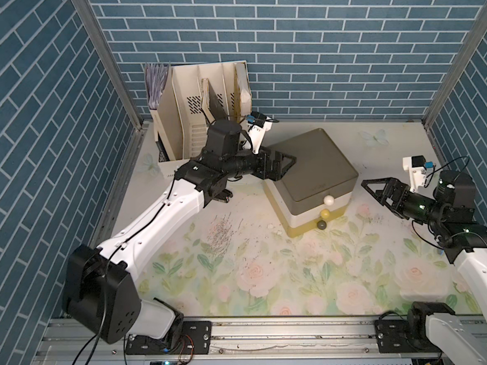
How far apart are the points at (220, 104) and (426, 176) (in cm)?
75.8
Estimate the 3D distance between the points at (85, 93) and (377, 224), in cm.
98.2
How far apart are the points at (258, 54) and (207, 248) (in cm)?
64.5
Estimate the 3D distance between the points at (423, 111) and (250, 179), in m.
0.891
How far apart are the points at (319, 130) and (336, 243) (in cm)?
34.0
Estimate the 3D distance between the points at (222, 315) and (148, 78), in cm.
70.4
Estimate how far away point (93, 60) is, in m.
0.978
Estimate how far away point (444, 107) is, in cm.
117.9
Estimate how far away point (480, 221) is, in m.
0.981
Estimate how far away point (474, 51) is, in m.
0.999
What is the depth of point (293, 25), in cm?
95.9
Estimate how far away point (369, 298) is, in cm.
81.9
